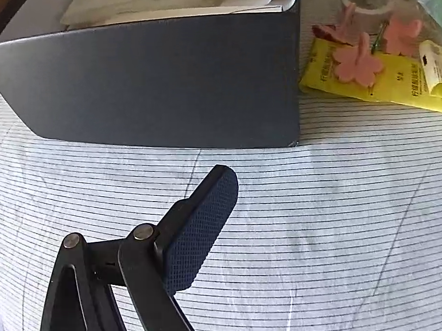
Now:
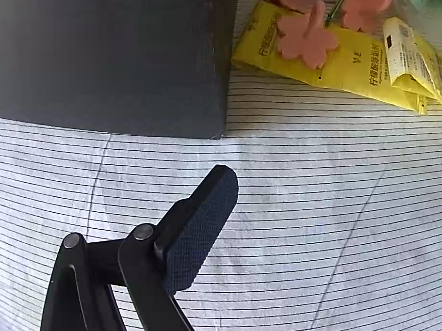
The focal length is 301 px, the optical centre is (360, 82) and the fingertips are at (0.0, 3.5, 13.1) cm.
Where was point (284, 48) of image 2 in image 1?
[340, 73]
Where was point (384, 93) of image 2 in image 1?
[425, 102]
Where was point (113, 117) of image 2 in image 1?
[199, 135]
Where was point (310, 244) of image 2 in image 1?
[372, 224]
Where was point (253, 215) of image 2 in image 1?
[325, 203]
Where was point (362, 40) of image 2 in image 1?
[402, 62]
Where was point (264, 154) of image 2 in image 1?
[331, 156]
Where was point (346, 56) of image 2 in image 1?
[391, 75]
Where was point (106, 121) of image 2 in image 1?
[193, 139]
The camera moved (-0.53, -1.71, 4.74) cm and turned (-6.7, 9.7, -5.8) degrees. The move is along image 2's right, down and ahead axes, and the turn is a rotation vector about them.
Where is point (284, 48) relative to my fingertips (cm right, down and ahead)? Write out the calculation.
Same point in image 1: (340, 73)
Lens distortion: too large to triangulate
Depth ≈ 19.5 cm
Right of the camera ≈ -5.1 cm
Down from the camera ≈ -2.3 cm
Offset = (right, down, depth) - fingertips = (-5.1, -2.3, 19.5) - (0.0, 3.5, 13.1) = (-5.1, -5.8, 6.4) cm
Would closing now pinch that exact spot? no
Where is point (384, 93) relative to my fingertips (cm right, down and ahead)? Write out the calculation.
Same point in image 1: (425, 102)
Lens distortion: small
Corrected for the turn = (425, 102) rotated by (6.7, -9.7, 5.8) degrees = (373, 70)
Disparity in y = 70 - 93 = -23 px
Pixels from centre = 70 - 82 = -12 px
Depth = (focal length · move down - pixels from centre · move ahead) / disparity = (301 · (-1.71) - (-12) · 4.74) / (-23) = (-514.71 - (-56.88)) / (-23) = -457.83 / (-23) = 19.9 cm
Right of the camera = (x - centre x) · depth / focal length = (384 - 360) · 19.9 / 301 = 1.6 cm
Down from the camera = (y - centre y) · depth / focal length = (93 - 82) · 19.9 / 301 = 0.7 cm
Offset = (right, down, depth) - fingertips = (1.6, 0.7, 19.9) - (0.0, 3.5, 13.1) = (1.6, -2.8, 6.8) cm
Would closing now pinch that exact spot? no
